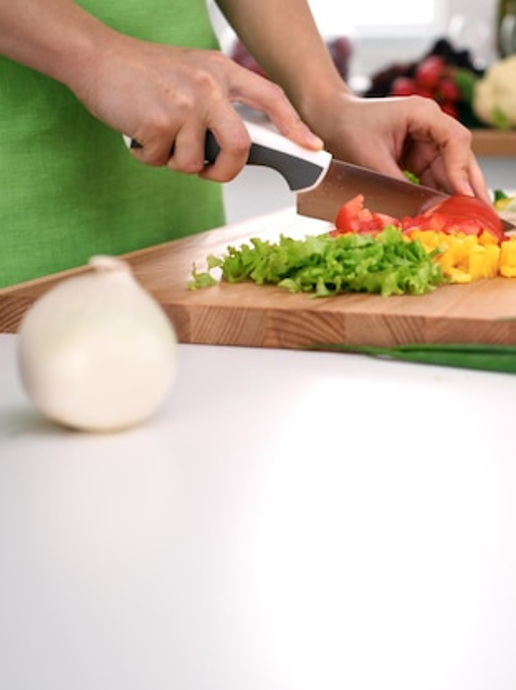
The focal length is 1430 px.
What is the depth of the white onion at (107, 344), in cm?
88.6
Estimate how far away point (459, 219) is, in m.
1.513
